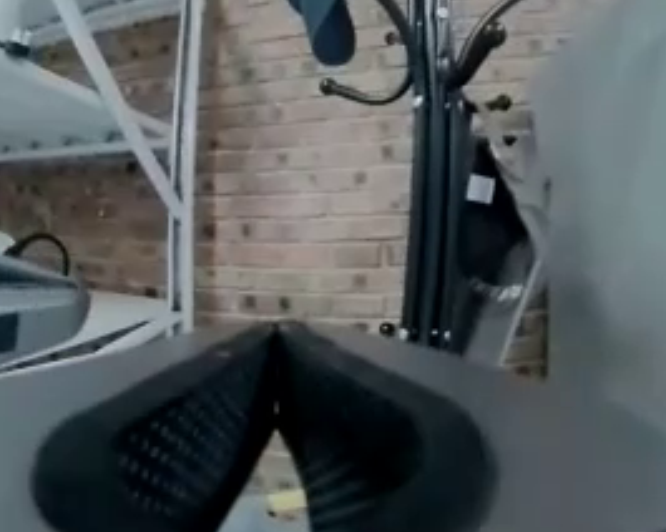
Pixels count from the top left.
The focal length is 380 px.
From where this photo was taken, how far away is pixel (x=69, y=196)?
970 mm.

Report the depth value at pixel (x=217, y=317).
954 mm.

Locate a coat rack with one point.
(x=431, y=109)

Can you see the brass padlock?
No.

